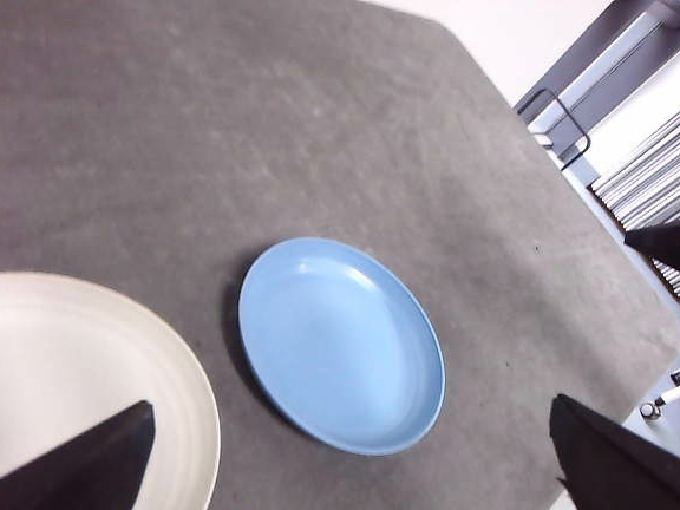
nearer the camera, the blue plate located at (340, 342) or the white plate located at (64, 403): the white plate
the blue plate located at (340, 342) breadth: 0.20 metres
